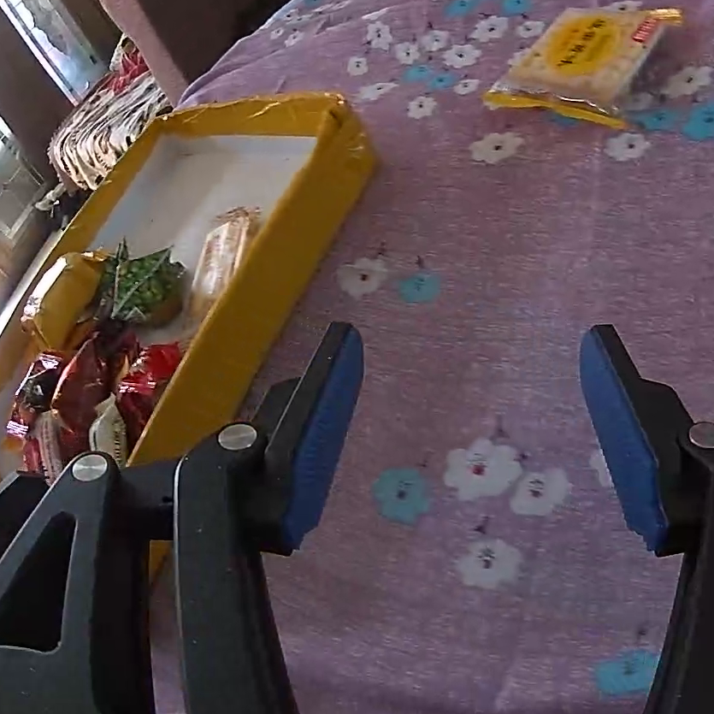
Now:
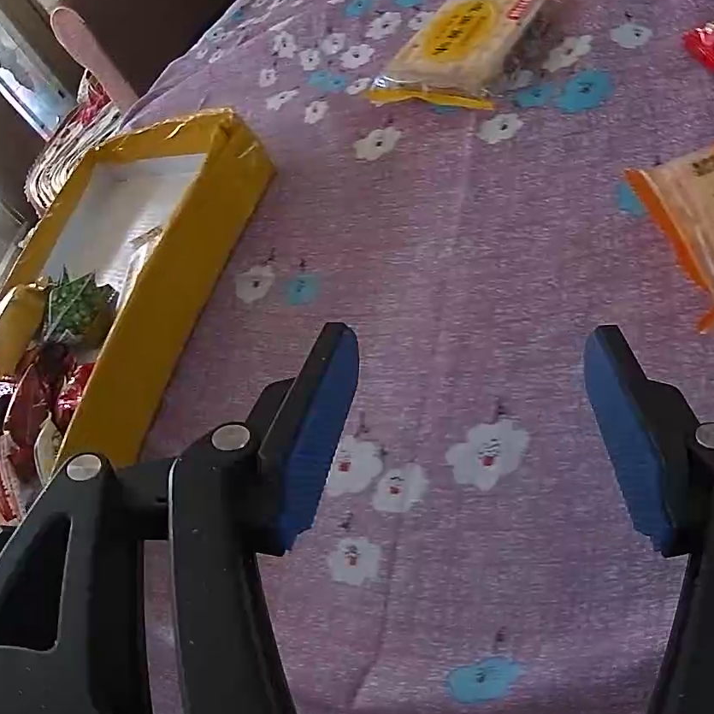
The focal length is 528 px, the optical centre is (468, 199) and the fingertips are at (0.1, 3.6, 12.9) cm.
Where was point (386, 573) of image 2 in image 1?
[525, 575]
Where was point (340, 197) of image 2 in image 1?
[458, 197]
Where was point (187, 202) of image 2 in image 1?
[297, 186]
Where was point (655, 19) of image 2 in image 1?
out of view
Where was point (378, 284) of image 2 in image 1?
[510, 288]
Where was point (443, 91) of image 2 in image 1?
[572, 104]
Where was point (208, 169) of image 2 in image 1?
[318, 155]
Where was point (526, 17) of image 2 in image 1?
[650, 41]
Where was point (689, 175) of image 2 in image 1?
out of view
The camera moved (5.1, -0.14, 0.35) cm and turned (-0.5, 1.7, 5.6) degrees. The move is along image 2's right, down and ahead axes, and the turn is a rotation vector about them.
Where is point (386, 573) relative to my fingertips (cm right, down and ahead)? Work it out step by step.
In image 1: (525, 575)
Lens distortion: too large to triangulate
Depth by eye ≈ 13.3 cm
Right of the camera ≈ -2.6 cm
Down from the camera ≈ 11.7 cm
Offset = (right, down, depth) - fingertips = (-2.6, 11.7, 13.3) - (0.1, 3.6, 12.9) = (-2.7, 8.1, 0.4) cm
Between the fingers? no
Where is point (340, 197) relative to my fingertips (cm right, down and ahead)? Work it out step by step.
In image 1: (458, 197)
Lens distortion: small
Without the rotation = (458, 197) rotated by (0.5, -1.7, -5.6) degrees = (442, 194)
Shift in x = 442 - 340 = 102 px
Pixels from centre = 442 - 468 = -26 px
Depth = (focal length * move right - pixels from centre * move ahead) / shift = (528 * 5.1 - (-26) * 0.35) / 102 = (2692.8 - (-9.1)) / 102 = 2701.9 / 102 = 26.5 cm
Right of the camera = (x - centre x) * depth / focal length = (340 - 468) * 26.5 / 528 = -6.4 cm
Down from the camera = (y - centre y) * depth / focal length = (197 - 199) * 26.5 / 528 = -0.1 cm
Offset = (right, down, depth) - fingertips = (-6.4, -0.1, 26.5) - (0.1, 3.6, 12.9) = (-6.5, -3.7, 13.6) cm
Between the fingers? no
